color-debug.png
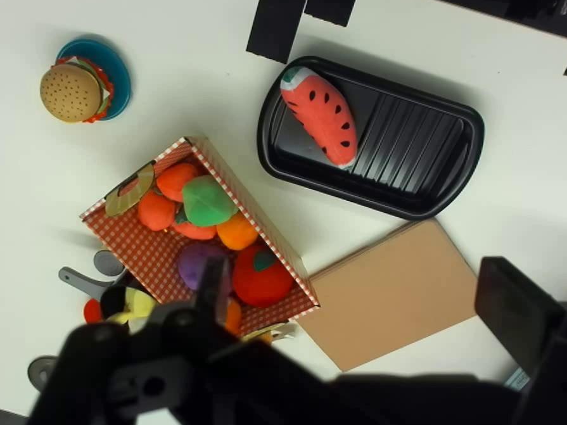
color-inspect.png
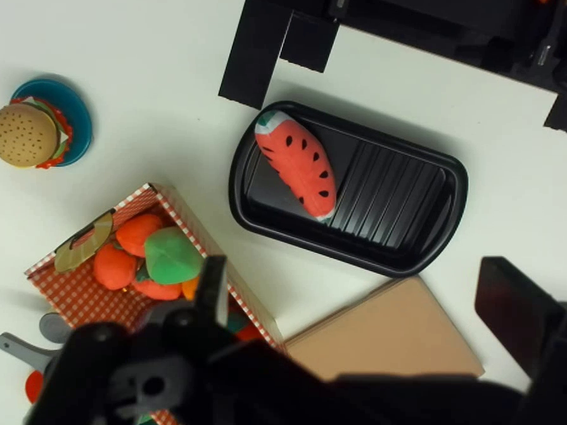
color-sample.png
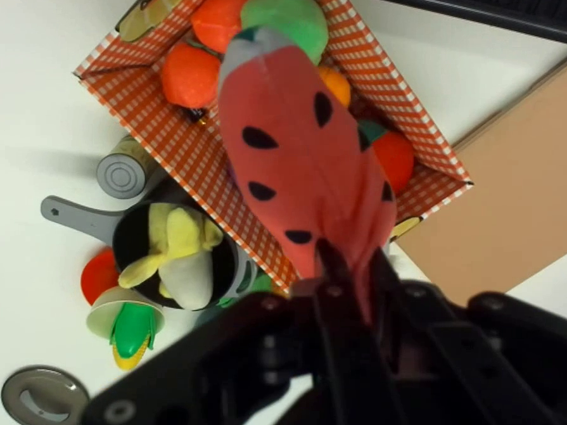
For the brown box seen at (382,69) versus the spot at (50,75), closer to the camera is the brown box seen at (382,69).
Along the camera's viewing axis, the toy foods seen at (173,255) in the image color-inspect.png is 478 millimetres out.
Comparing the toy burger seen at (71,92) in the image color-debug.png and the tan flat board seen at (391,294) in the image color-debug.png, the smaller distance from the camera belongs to the toy burger.
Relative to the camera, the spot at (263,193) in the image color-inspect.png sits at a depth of 542 millimetres.
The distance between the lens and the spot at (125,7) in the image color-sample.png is 399 millimetres.
